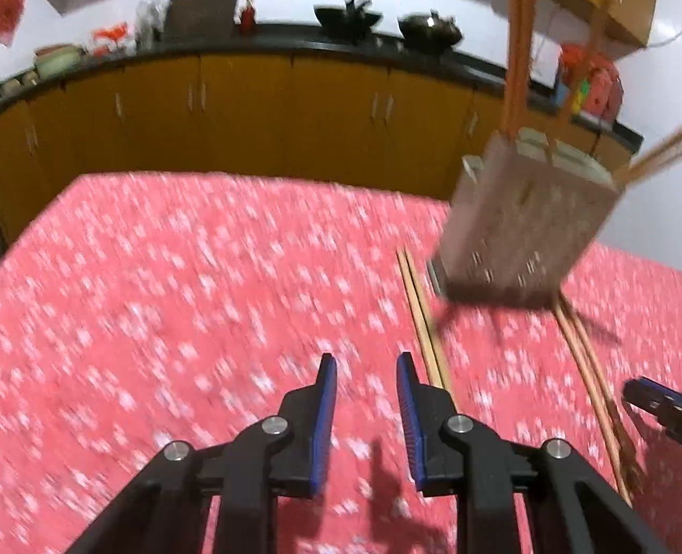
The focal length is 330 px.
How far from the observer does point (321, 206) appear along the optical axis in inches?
13.64

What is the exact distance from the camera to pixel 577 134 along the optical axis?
122.4cm

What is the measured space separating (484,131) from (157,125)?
145.3 cm

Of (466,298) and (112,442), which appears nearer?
(112,442)

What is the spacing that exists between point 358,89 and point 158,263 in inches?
46.24

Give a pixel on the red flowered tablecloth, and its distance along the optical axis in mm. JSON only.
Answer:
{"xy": [156, 309], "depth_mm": 216}

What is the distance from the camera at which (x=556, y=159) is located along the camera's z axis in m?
0.17

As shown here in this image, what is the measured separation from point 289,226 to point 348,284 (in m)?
0.09

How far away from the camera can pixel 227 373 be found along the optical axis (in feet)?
0.62

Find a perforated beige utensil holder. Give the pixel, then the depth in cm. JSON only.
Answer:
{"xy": [525, 224], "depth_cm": 21.4}

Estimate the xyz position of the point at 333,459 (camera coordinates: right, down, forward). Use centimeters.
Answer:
(-0.6, 10.0, 16.0)

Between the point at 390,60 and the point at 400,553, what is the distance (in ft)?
4.51

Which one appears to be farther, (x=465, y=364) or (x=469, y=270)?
(x=469, y=270)

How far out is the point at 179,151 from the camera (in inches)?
49.50

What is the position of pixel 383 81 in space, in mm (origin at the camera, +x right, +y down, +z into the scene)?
(153, -778, 1123)

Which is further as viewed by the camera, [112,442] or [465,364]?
[465,364]

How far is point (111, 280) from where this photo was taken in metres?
0.23

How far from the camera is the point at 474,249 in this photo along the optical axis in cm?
23.4

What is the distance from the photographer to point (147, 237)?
27.3 cm
